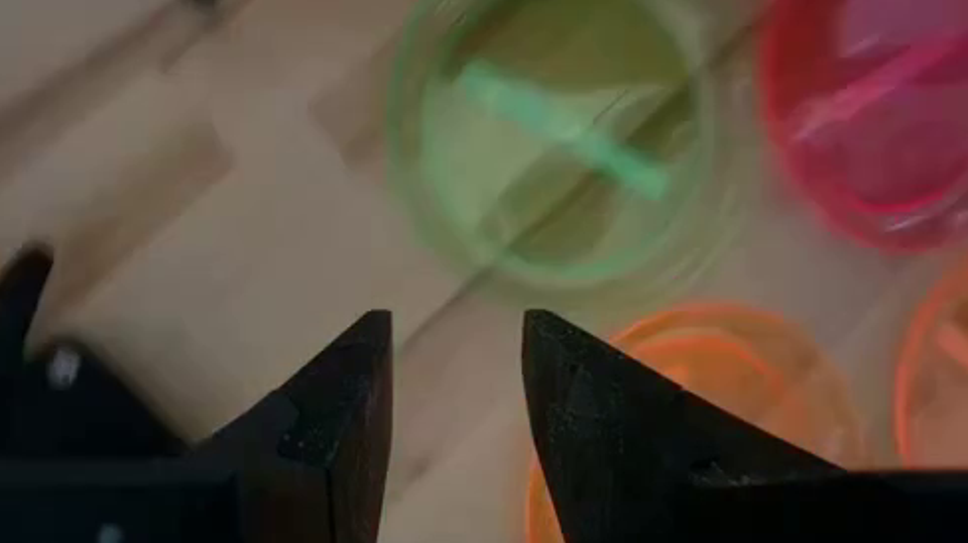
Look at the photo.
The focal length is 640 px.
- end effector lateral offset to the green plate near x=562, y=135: Right: 5.0 cm.
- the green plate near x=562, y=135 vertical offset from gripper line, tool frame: Up: 0.4 cm.
